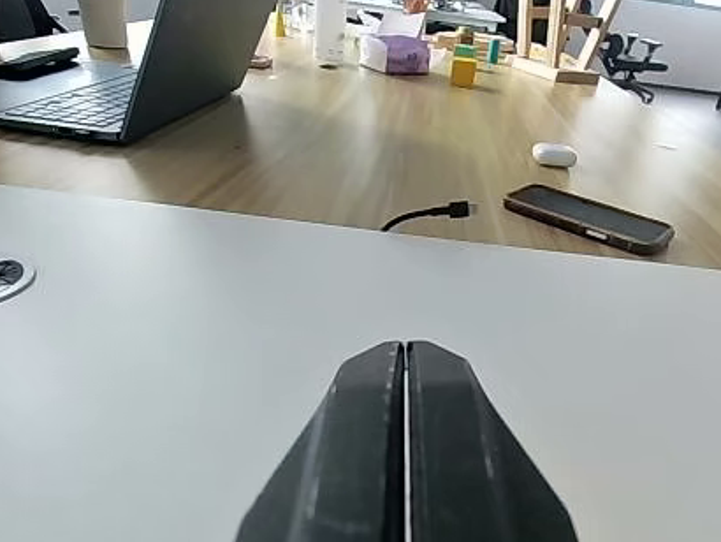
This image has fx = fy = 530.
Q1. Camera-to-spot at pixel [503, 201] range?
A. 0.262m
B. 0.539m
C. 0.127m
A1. B.

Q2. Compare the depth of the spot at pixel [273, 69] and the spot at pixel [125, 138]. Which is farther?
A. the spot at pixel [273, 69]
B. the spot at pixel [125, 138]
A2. A.

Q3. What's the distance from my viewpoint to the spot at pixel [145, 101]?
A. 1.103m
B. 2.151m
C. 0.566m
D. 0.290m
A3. C.

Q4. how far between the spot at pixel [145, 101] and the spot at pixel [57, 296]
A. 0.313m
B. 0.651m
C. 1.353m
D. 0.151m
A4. A.

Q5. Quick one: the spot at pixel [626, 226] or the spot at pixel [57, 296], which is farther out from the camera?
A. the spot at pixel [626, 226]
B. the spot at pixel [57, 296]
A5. A.

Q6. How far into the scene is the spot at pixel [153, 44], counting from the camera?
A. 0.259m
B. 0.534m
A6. B.

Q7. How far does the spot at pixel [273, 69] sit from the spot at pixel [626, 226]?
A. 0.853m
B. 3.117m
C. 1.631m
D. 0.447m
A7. A.

